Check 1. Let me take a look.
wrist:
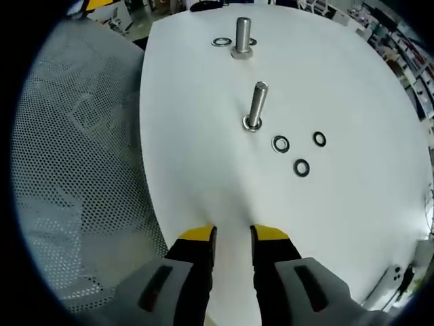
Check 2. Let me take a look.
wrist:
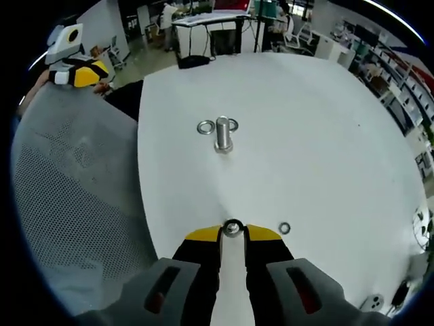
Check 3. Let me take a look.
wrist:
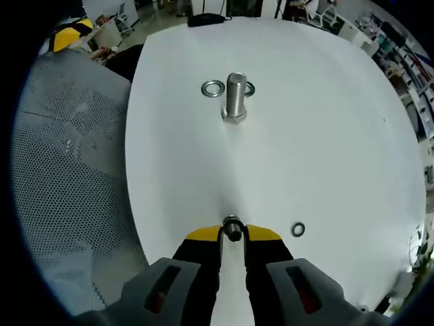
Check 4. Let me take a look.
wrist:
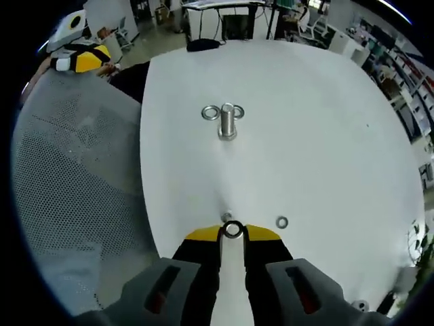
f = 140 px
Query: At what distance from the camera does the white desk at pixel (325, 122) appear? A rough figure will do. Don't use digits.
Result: twenty-six centimetres
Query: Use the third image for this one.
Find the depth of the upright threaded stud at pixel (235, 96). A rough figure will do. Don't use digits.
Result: fourteen centimetres
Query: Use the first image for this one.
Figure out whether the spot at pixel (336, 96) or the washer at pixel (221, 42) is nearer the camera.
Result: the spot at pixel (336, 96)
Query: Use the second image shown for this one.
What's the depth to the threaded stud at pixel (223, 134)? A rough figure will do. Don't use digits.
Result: twenty-one centimetres
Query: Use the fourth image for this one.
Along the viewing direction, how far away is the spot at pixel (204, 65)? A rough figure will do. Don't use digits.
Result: thirty-three centimetres
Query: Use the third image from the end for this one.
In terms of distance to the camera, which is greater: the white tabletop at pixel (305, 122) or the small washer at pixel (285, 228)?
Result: the white tabletop
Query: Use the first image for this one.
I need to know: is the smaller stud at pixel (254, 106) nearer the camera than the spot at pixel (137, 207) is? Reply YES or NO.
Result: YES
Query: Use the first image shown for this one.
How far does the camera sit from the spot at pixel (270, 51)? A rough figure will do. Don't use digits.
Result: eighteen centimetres
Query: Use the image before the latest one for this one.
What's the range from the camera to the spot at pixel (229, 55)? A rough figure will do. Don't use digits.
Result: twenty-two centimetres
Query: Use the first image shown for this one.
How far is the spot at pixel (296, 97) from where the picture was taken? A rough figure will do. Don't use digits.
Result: sixteen centimetres
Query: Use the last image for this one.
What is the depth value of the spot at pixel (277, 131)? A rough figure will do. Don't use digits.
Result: twenty-five centimetres
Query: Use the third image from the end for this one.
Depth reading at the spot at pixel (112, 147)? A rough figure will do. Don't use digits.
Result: twenty-two centimetres
